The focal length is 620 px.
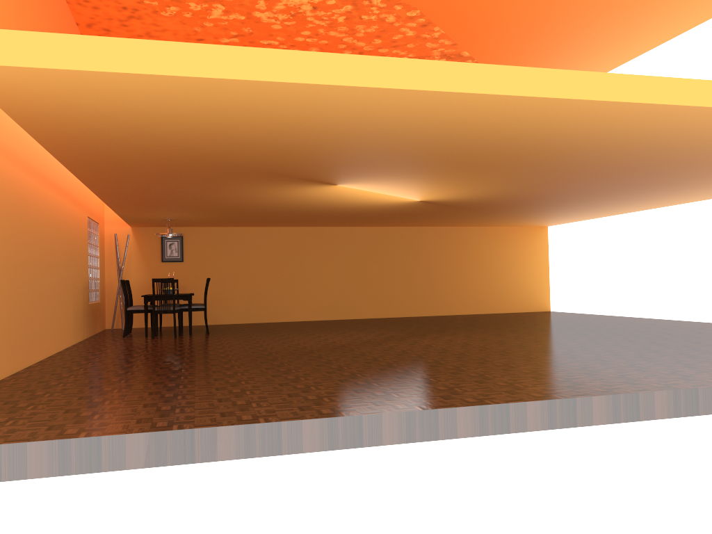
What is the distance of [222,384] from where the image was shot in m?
4.29

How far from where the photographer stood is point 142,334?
892 cm

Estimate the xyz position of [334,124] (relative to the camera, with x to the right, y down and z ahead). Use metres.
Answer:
(-0.14, -0.92, 4.01)

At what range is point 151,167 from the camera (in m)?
5.28

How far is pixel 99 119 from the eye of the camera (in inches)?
148

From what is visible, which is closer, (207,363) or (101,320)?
(207,363)

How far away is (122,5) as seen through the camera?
7654 mm

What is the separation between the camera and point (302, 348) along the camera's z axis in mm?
6560

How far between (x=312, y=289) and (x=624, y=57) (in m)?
6.50

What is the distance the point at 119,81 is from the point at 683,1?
767 centimetres

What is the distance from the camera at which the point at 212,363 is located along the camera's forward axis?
541cm

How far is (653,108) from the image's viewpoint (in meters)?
3.80

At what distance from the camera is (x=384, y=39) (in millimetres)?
8933

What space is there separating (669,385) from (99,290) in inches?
334

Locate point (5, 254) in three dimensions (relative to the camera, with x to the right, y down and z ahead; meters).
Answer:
(-2.81, -0.10, 4.94)

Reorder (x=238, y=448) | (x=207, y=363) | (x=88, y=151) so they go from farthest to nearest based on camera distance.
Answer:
1. (x=207, y=363)
2. (x=88, y=151)
3. (x=238, y=448)

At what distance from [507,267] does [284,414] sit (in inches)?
380

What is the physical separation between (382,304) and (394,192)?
4.66m

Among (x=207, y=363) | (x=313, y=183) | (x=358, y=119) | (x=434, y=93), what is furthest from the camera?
(x=313, y=183)

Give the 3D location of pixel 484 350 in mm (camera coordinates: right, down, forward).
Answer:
(1234, 802, 5901)

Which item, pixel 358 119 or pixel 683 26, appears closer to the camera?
pixel 358 119

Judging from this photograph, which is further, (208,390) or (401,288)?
(401,288)

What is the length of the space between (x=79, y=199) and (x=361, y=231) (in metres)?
5.04
